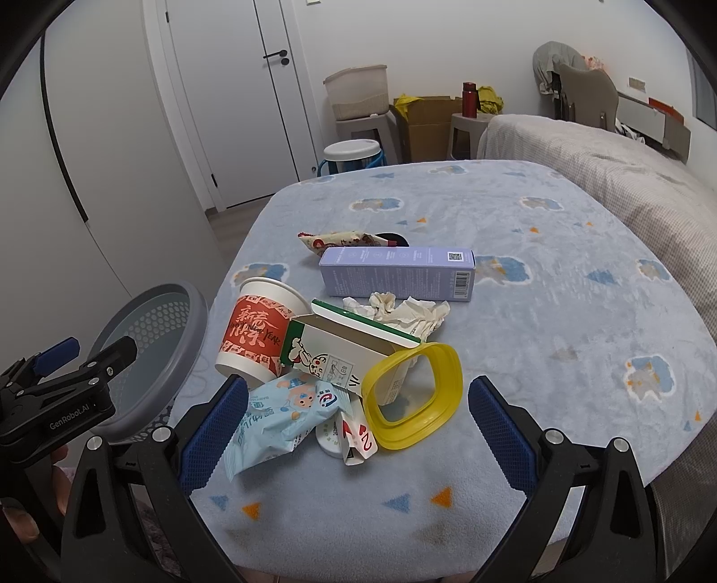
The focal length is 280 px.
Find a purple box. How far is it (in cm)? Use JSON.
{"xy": [437, 274], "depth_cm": 24.8}
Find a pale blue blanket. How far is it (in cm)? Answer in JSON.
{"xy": [576, 322], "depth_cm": 21.5}
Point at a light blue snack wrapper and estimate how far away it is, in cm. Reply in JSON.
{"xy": [290, 406], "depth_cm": 17.8}
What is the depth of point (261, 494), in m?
0.158
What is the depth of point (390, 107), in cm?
133.1
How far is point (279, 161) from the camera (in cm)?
169.1
